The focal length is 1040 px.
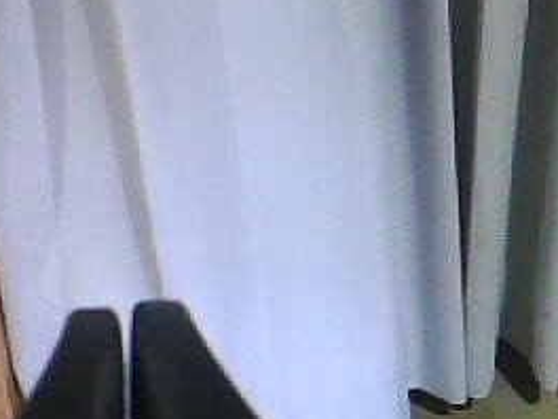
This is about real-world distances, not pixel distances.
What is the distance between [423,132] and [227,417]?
107.3 cm

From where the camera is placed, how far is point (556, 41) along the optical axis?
3.735 feet

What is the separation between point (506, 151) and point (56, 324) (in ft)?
1.681

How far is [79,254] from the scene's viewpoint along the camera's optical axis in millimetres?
1040

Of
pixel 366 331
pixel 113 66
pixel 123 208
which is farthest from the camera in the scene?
pixel 366 331

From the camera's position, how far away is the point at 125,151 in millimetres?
969

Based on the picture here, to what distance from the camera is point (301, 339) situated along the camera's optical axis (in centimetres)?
110.3

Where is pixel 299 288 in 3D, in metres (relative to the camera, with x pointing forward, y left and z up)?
(1.077, -0.019, -0.079)

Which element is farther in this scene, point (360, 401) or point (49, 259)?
point (360, 401)

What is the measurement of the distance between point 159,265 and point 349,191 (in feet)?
0.644

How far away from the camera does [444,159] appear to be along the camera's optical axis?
116.8cm

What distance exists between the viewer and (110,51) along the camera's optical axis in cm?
91.5

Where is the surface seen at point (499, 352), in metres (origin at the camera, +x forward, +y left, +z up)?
(1.472, -0.284, -0.185)

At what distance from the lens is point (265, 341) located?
43.26 inches

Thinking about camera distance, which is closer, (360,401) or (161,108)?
(161,108)

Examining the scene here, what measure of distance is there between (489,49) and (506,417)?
52.7 centimetres

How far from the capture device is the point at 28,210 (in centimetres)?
102.0

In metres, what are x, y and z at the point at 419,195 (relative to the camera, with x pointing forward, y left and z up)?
(1.198, -0.152, 0.016)

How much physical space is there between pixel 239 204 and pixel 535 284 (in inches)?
17.65

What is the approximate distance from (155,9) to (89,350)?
2.714 feet

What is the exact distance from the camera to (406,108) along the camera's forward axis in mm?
1138

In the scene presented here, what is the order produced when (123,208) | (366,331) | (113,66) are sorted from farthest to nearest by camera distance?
(366,331) → (123,208) → (113,66)
